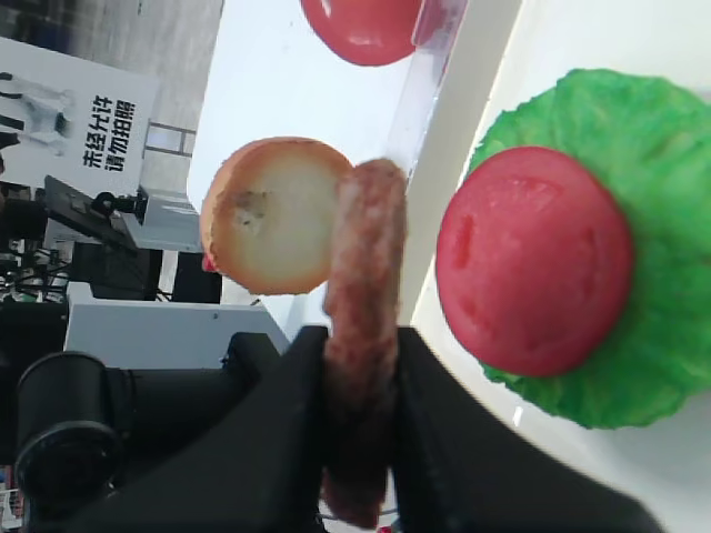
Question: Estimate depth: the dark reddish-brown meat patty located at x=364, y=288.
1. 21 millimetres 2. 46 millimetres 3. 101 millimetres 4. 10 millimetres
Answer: 3. 101 millimetres

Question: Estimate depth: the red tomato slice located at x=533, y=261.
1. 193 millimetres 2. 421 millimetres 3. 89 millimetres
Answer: 1. 193 millimetres

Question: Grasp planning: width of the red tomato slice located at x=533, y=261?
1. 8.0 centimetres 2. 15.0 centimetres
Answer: 1. 8.0 centimetres

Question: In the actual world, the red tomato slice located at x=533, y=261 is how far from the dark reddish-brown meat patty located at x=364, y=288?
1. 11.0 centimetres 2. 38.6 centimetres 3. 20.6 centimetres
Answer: 1. 11.0 centimetres

